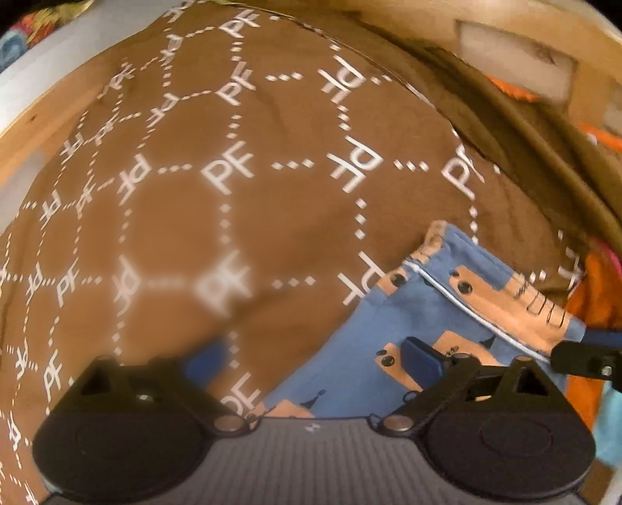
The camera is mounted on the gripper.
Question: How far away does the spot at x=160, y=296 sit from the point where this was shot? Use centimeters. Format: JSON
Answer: {"value_cm": 15.0}

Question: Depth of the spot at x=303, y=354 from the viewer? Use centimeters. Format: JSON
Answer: {"value_cm": 15.4}

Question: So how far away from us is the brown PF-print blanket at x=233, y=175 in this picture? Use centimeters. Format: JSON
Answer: {"value_cm": 16.3}

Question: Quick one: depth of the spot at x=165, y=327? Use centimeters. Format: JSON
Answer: {"value_cm": 14.8}

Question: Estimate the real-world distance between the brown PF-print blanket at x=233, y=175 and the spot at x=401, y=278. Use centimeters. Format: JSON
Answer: {"value_cm": 11.3}

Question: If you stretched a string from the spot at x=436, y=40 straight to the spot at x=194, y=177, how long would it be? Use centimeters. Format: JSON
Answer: {"value_cm": 30.4}

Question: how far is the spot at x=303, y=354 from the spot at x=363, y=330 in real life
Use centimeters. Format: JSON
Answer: {"value_cm": 3.6}

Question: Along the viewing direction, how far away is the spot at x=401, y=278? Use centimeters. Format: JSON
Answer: {"value_cm": 14.7}

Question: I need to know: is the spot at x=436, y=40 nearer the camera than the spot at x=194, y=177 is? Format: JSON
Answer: {"value": false}

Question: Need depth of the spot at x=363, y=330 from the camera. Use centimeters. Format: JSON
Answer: {"value_cm": 14.6}

